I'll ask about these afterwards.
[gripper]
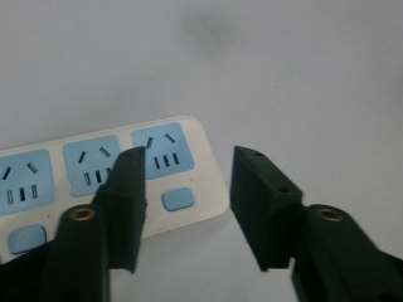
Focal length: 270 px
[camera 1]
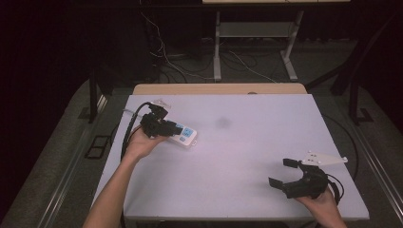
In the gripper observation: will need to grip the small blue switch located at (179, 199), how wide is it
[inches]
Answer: 0.5 inches
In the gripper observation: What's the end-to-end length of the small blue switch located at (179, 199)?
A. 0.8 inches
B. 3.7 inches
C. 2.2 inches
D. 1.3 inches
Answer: A.
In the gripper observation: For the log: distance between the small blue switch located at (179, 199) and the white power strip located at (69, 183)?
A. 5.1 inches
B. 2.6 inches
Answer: B.
